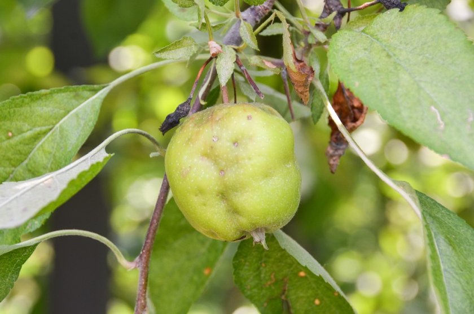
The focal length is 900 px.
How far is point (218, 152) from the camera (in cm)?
28.2
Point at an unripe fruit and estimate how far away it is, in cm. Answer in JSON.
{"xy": [235, 171], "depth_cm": 28.1}
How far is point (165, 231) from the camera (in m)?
0.39
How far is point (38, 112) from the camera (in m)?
0.34
